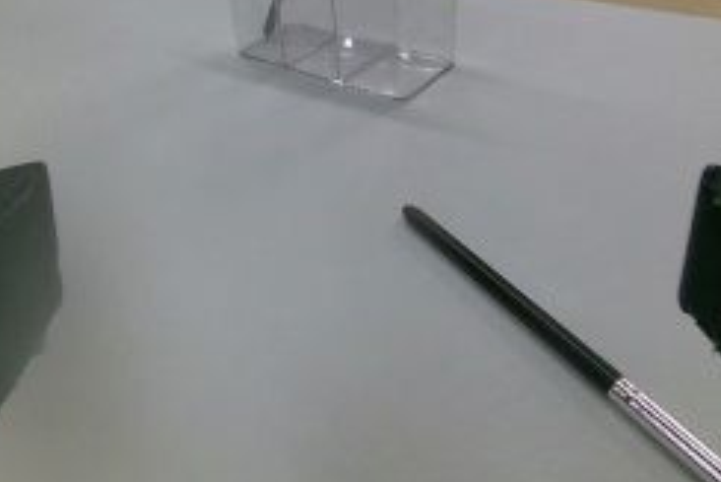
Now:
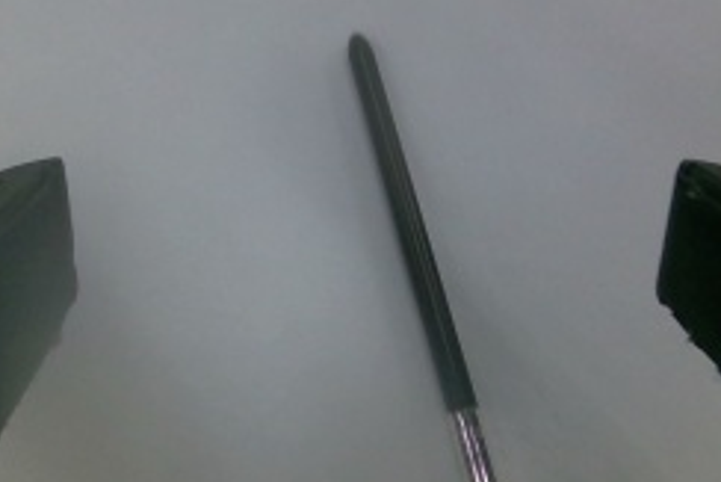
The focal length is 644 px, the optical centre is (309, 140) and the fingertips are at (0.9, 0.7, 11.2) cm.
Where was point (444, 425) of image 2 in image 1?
[603, 401]
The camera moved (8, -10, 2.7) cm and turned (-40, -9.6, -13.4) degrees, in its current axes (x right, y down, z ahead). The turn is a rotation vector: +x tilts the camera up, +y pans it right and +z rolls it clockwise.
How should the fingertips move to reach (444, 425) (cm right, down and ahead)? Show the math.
Match in image 1: (603, 401)
Lens distortion: small
Corrected for the turn = (603, 401) rotated by (40, 9.6, 13.4) degrees = (705, 14)
Parallax in y = 14 - 425 = -411 px
Pixels from centre = 14 - 140 = -126 px
Depth = (focal length * move down - pixels from centre * move ahead) / parallax = (644 * (-10) - (-126) * 2.7) / (-411) = (-6440 - (-340.2)) / (-411) = -6099.8 / (-411) = 14.8 cm
Right of the camera = (x - centre x) * depth / focal length = (444 - 309) * 14.8 / 644 = 3.1 cm
Down from the camera = (y - centre y) * depth / focal length = (425 - 140) * 14.8 / 644 = 6.5 cm
Offset = (right, down, depth) - fingertips = (3.1, 6.5, 14.8) - (0.9, 0.7, 11.2) = (2.2, 5.8, 3.6) cm
Between the fingers? no
